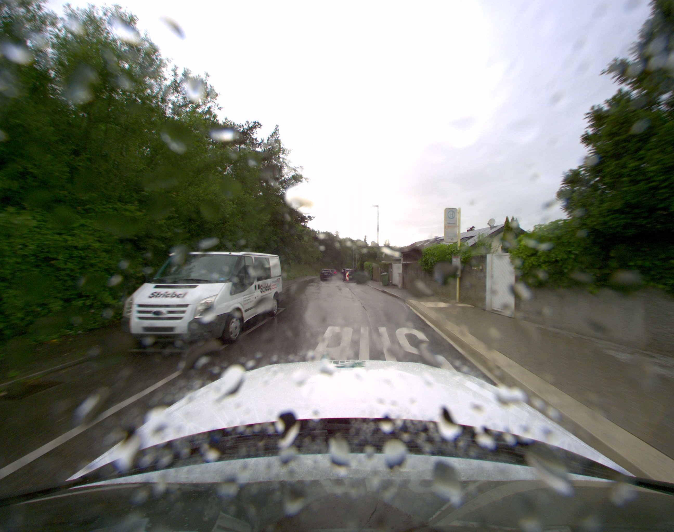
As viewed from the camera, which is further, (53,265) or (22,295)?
(53,265)

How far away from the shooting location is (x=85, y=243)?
19.2 feet

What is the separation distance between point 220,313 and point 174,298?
0.82 meters

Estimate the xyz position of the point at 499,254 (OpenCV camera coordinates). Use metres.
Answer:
(4.93, -0.31, 7.90)

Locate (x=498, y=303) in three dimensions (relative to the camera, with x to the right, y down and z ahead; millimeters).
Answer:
(4905, 1214, 7900)

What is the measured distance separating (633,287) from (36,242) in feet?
37.7

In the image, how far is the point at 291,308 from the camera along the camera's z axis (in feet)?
31.4

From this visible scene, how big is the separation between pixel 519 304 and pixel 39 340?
10882mm

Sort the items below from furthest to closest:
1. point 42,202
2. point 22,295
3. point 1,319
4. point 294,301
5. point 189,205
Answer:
point 294,301 > point 189,205 > point 42,202 > point 22,295 > point 1,319

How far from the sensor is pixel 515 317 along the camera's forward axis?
6.80 m

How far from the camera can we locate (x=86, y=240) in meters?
5.92

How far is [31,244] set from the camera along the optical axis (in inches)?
207

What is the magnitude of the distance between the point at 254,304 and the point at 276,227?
60.4ft

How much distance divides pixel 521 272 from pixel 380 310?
436 centimetres

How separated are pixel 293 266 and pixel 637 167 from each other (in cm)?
3758

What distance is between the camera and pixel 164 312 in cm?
435

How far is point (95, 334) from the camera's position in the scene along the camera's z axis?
5636 millimetres

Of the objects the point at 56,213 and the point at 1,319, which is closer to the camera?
the point at 1,319

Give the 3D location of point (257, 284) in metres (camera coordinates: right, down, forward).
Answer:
(-2.17, 0.52, 6.50)

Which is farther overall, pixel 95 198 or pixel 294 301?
pixel 294 301

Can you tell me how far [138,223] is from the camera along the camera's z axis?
6838 millimetres

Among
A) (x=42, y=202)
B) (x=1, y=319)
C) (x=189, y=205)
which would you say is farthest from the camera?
(x=189, y=205)

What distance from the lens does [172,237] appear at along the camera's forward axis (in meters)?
7.96
